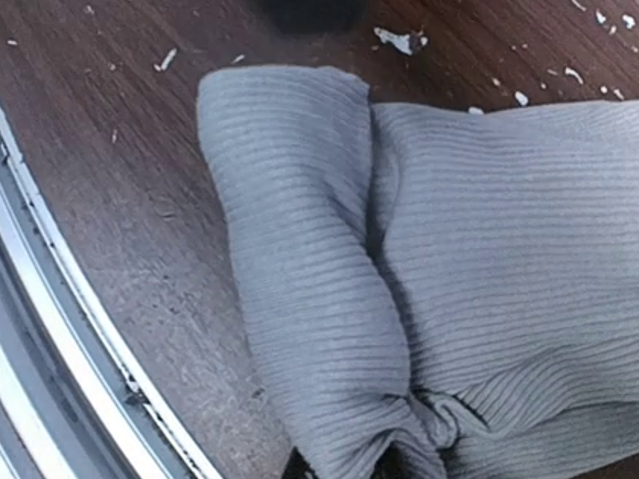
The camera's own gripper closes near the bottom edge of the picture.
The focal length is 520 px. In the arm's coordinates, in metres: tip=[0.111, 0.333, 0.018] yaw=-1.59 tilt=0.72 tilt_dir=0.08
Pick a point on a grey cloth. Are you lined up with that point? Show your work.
Grey cloth: pixel (531, 295)
Where the gripper would land, going straight down: (347, 466)
Error right in the image ≈ 0.038 m
Error up in the image ≈ 0.033 m
Image right, in the arm's axes = (cos(yaw), sin(yaw)) = (cos(-1.59), sin(-1.59)) = (-0.019, -1.000)
Image up, in the arm's axes = (-sin(yaw), cos(yaw)) = (1.000, -0.019)
Move = error right × image right + error up × image up = 0.038 × (-0.019, -1.000) + 0.033 × (1.000, -0.019) = (0.032, -0.039) m
New position = tip + move = (0.111, 0.333) + (0.032, -0.039) = (0.143, 0.294) m
Distance to move = √(0.032² + (-0.039)²) = 0.050 m
Lined up (within 0.02 m)? 0.050 ≥ 0.02, so no
